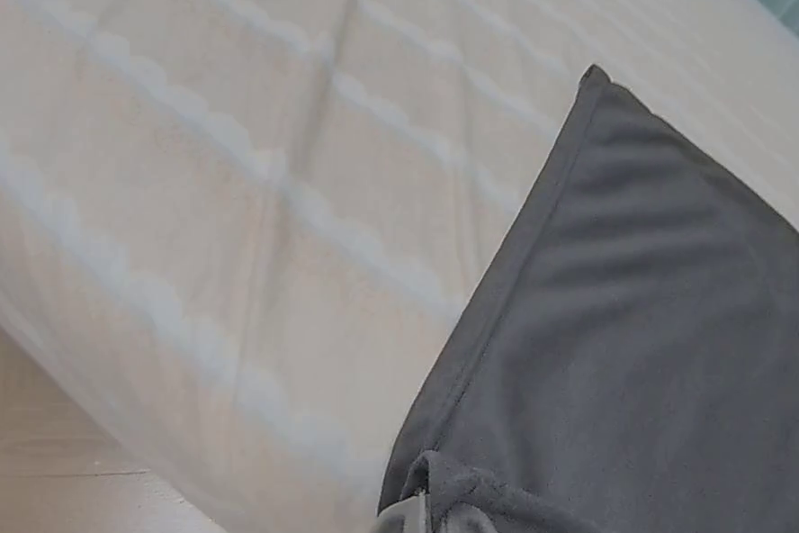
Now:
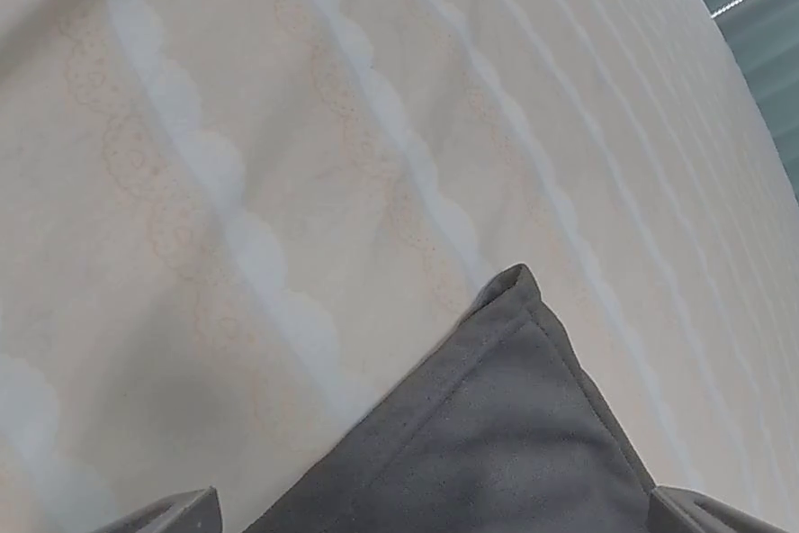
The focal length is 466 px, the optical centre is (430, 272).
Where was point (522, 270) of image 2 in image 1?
[593, 68]
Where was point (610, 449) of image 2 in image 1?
[689, 147]
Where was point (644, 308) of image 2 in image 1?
[674, 87]
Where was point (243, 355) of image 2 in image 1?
[504, 113]
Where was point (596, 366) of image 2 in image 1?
[659, 114]
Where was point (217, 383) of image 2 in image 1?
[501, 123]
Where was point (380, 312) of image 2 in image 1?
[545, 94]
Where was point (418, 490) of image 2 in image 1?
[602, 155]
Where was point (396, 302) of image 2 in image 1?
[548, 90]
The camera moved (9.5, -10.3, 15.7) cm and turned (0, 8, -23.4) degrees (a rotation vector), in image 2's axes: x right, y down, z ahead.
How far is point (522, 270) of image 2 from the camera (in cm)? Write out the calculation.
Match in image 1: (593, 68)
Lens distortion: too large to triangulate
Estimated depth ≈ 19.7 cm
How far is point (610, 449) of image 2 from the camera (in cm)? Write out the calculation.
Match in image 1: (689, 147)
Lens distortion: too large to triangulate
Estimated depth ≈ 20.3 cm
